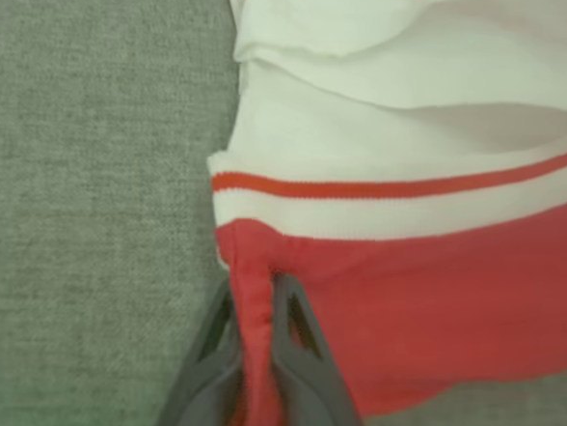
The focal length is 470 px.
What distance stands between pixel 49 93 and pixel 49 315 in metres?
0.059

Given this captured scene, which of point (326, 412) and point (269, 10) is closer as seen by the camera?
point (326, 412)

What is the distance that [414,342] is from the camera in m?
0.110

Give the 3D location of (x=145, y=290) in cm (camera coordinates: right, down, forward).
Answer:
(-3.1, 1.7, 10.2)

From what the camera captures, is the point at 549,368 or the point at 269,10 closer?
the point at 549,368

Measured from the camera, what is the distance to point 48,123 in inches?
4.57

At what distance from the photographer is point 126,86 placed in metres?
0.126

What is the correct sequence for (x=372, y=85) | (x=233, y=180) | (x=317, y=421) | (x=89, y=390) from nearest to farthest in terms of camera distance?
(x=317, y=421), (x=89, y=390), (x=233, y=180), (x=372, y=85)

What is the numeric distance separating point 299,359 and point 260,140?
6.4 centimetres

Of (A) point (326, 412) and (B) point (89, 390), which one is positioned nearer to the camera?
(A) point (326, 412)

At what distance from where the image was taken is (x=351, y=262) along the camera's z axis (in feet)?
0.359

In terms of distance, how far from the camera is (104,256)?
10.4cm

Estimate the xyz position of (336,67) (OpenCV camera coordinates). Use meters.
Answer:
(0.014, -0.040, 0.138)

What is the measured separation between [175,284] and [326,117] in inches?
2.38

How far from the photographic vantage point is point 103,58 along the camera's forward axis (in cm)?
12.9

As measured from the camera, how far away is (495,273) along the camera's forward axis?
0.401ft

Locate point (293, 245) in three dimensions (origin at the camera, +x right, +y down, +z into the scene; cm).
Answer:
(0.2, 0.7, 10.4)

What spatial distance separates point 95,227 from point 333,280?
0.057 metres

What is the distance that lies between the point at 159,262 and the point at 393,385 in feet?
0.200

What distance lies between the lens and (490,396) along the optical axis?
11.3 centimetres

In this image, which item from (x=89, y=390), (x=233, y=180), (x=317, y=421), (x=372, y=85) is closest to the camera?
(x=317, y=421)

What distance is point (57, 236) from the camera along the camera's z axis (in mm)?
103
